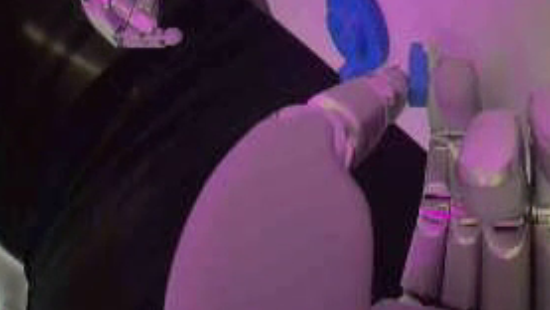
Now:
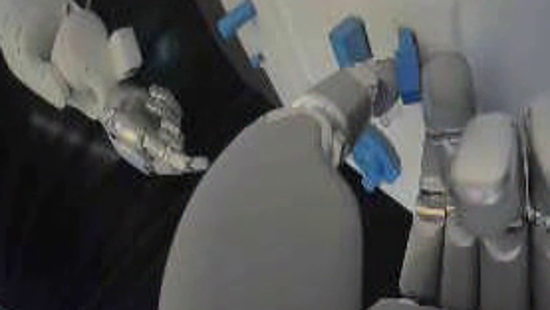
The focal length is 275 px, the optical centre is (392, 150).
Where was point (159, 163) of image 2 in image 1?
[130, 34]
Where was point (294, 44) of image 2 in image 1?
out of view
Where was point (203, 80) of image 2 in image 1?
out of view
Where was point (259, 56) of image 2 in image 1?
out of view
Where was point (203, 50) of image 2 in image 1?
out of view
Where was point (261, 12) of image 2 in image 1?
out of view
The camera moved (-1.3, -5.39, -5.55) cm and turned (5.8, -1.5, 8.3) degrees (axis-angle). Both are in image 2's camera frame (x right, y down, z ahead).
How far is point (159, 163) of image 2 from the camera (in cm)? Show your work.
Match in image 1: (130, 34)
Lens distortion: too large to triangulate
Depth ~ 30.1 cm
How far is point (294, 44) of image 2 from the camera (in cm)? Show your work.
Match in image 1: out of view, so can't triangulate
Depth ~ 23.5 cm
